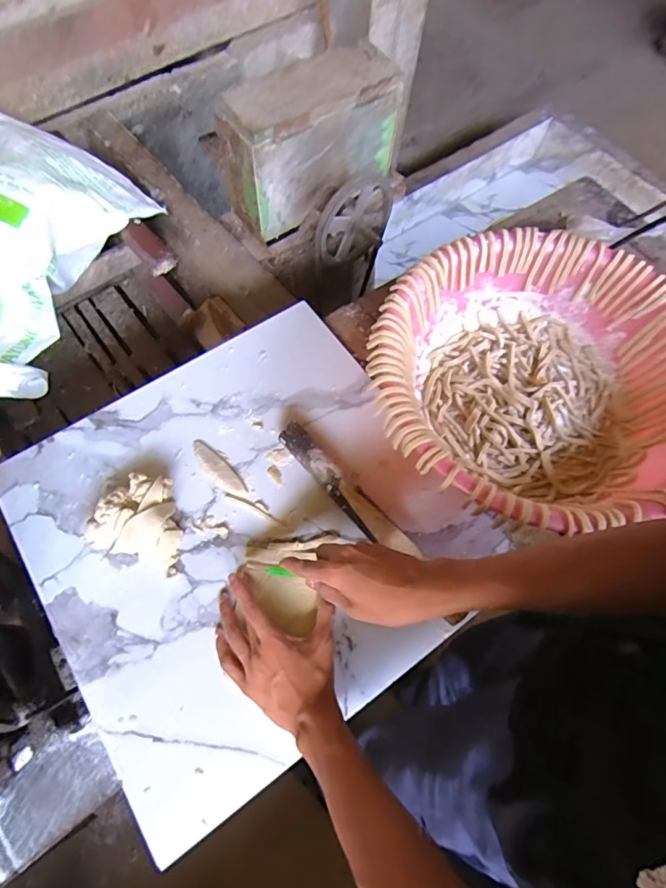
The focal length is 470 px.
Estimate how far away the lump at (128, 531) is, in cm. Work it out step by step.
Edges: (97, 502), (184, 536)
Real span ~ 11.1 cm
Apparent span = sqrt((184 - 97)**2 + (536 - 502)**2) = 93 px
Distance = focal length * real span / apparent span = 470 * 11.1 / 93 = 56.1 cm
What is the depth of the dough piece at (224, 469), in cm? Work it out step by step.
Edges: (196, 439), (243, 498)
Real span ~ 9.7 cm
Apparent span = sqrt((243 - 196)**2 + (498 - 439)**2) = 75 px
Distance = focal length * real span / apparent span = 470 * 9.7 / 75 = 60.8 cm
